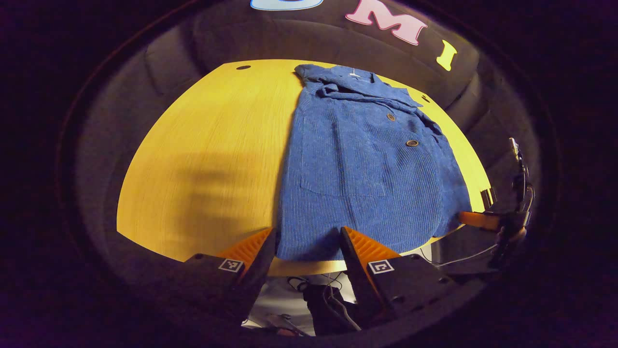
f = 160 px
The yellow table near (207, 159) has a depth from the camera of 7 inches.
In this photo, of pixel (248, 120) and the blue corduroy jacket near (367, 164), the more distant one is pixel (248, 120).
When pixel (299, 218) and pixel (288, 142) are compared by distance to the camera, the closer is pixel (299, 218).
Between pixel (325, 253) and pixel (237, 127), the object deeper in the scene is pixel (237, 127).
From where the picture was taken, pixel (317, 215) is about 6 inches away.
Pixel (180, 131) sits 8 inches from the camera.
